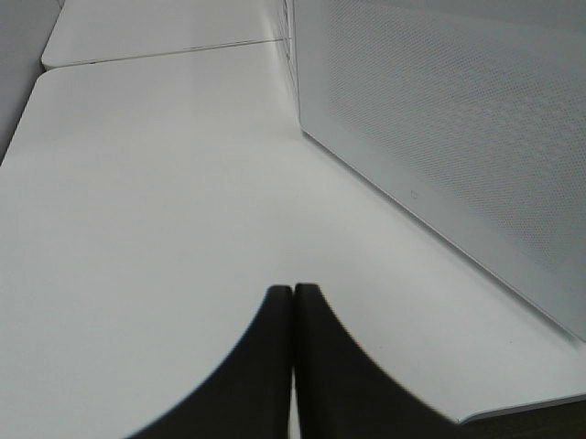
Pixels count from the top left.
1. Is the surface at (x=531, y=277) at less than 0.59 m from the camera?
yes
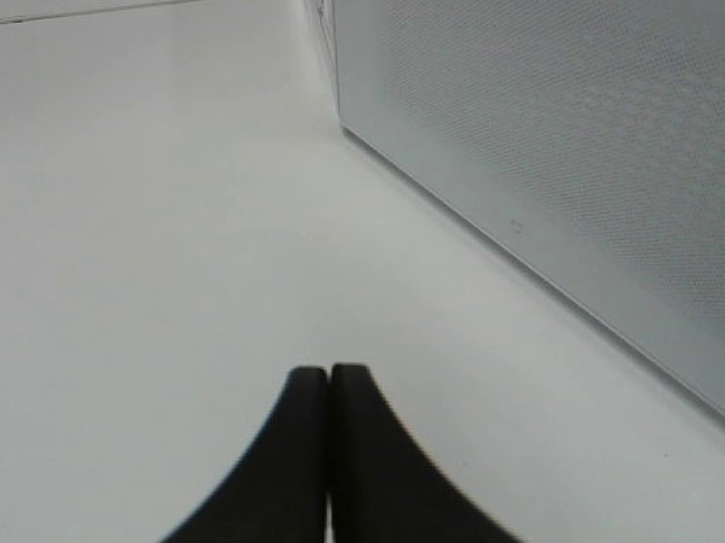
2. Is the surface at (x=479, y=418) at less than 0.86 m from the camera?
yes
